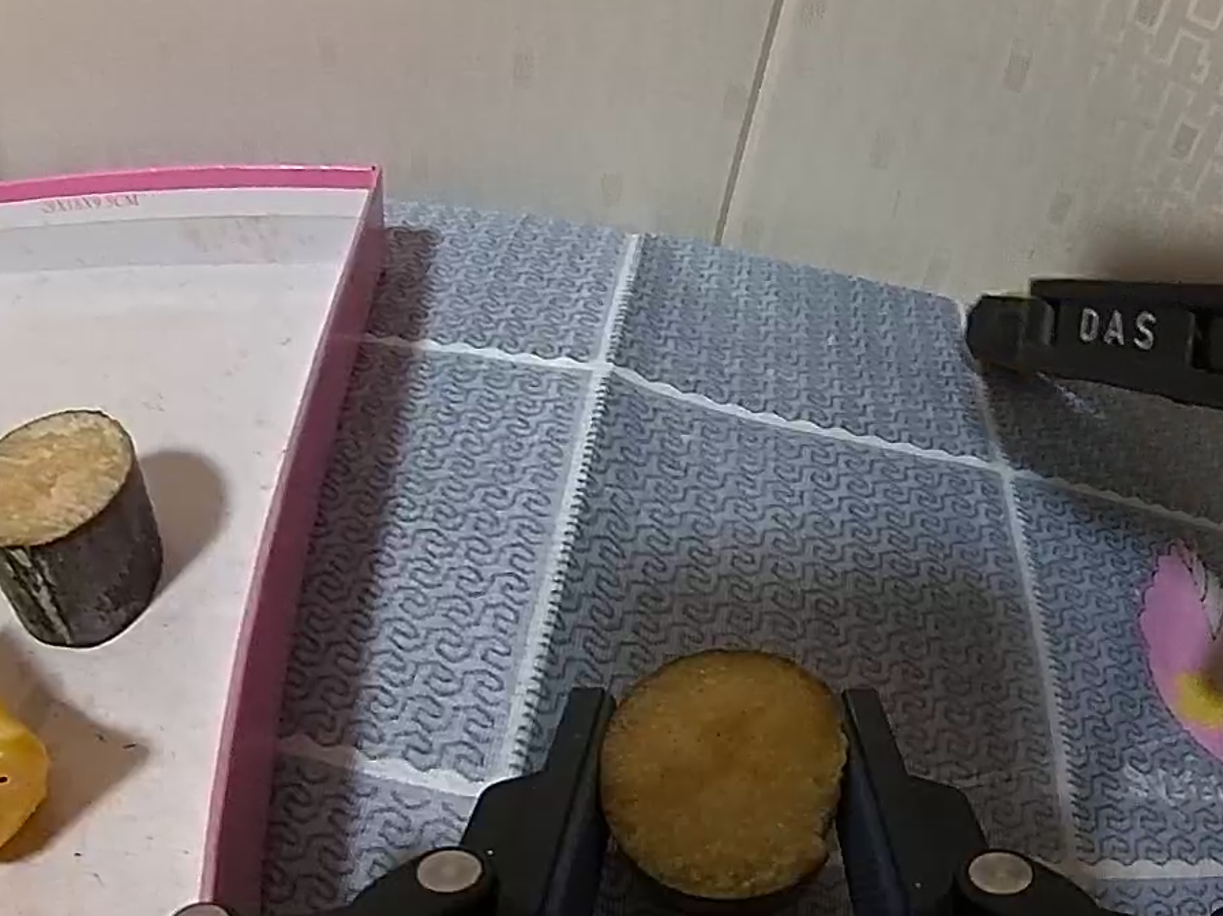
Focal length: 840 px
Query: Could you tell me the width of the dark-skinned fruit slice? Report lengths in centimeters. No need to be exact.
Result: 3
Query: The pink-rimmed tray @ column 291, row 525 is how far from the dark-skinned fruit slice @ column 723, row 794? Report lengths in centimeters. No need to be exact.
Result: 8
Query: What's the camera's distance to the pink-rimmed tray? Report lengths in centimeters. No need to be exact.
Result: 13
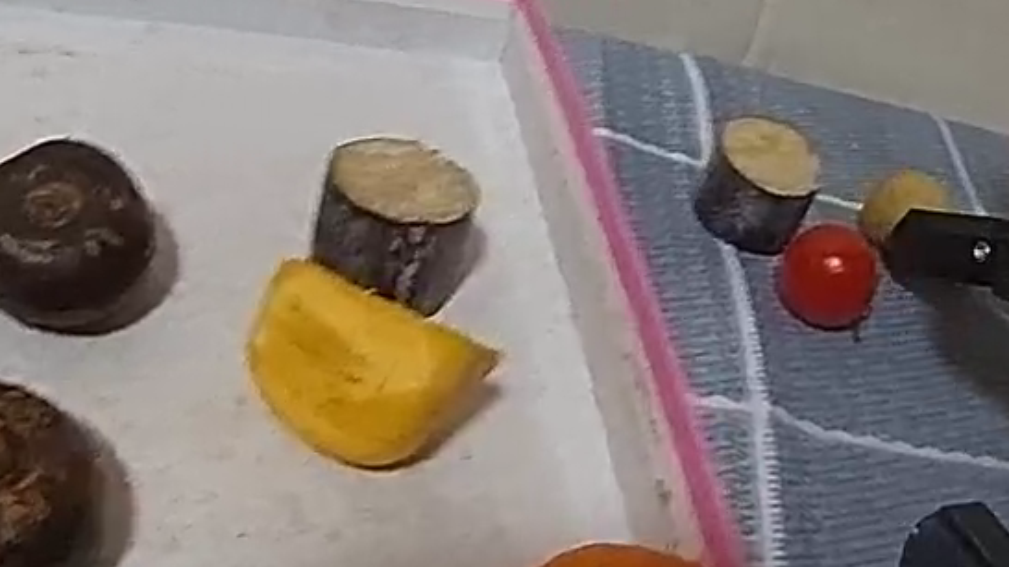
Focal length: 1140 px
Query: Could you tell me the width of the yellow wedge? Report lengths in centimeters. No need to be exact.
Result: 4
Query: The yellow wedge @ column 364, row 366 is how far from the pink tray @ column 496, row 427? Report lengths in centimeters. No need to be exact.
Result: 4
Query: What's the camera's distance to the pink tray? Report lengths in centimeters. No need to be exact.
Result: 24
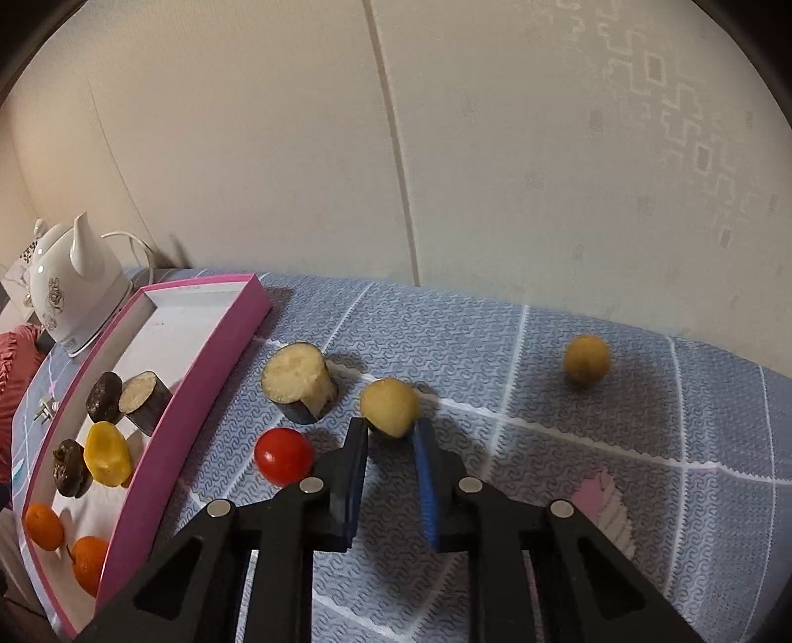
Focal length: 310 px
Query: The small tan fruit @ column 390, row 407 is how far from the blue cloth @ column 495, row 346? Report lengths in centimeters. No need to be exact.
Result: 7
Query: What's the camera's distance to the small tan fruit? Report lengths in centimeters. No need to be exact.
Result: 12
